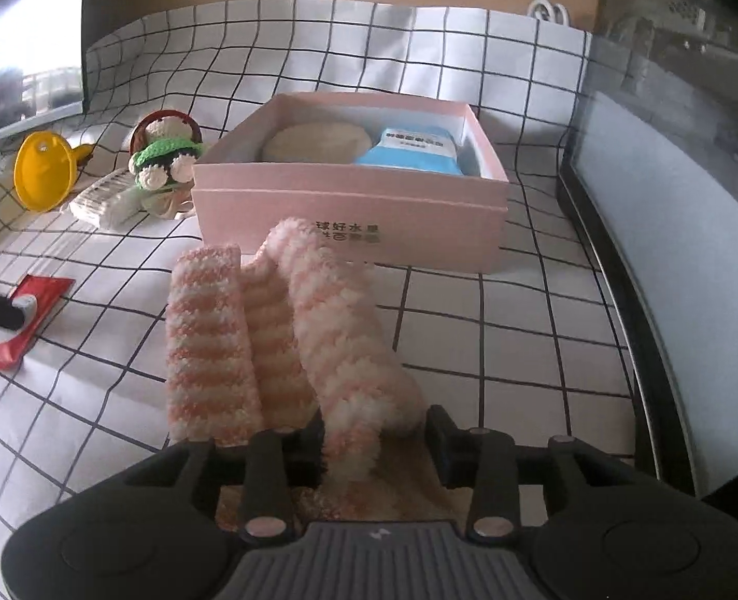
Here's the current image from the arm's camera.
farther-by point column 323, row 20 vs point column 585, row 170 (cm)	6.3
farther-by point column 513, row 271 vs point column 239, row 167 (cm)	4.5
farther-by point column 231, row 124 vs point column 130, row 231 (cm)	10.3
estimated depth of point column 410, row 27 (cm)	35.4
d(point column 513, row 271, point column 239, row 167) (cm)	20.7
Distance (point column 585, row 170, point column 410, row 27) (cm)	24.1
